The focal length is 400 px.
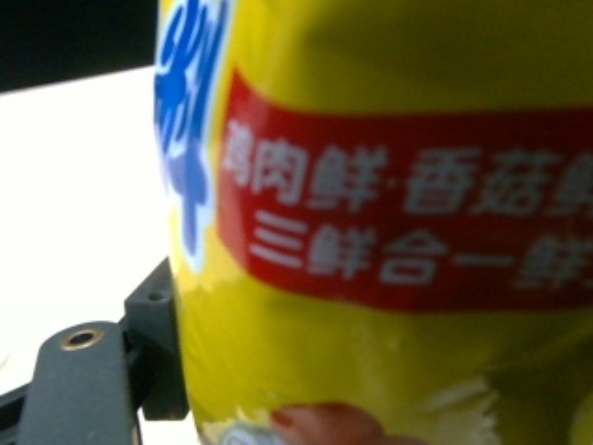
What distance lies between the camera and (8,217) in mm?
269

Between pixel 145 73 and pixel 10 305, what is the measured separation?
0.417 meters

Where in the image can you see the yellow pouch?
[458,223]

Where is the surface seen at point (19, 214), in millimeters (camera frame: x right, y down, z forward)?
(-175, -5, 270)

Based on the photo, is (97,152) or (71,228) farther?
(97,152)

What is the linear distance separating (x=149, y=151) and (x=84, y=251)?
0.127 metres

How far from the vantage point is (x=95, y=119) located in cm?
40.7

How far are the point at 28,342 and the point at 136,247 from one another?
0.066 m

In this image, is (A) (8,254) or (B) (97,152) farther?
(B) (97,152)

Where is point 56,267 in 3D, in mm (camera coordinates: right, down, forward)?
(-124, 24, 220)

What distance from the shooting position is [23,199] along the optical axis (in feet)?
0.942

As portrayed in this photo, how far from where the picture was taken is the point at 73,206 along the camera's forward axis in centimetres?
27.1

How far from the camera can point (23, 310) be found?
19.5 centimetres

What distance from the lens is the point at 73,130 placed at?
387 mm

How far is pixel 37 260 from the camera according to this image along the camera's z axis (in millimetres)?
227

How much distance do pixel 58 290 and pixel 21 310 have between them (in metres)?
0.016

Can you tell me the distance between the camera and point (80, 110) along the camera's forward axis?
431 mm

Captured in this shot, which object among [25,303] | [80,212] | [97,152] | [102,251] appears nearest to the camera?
[25,303]
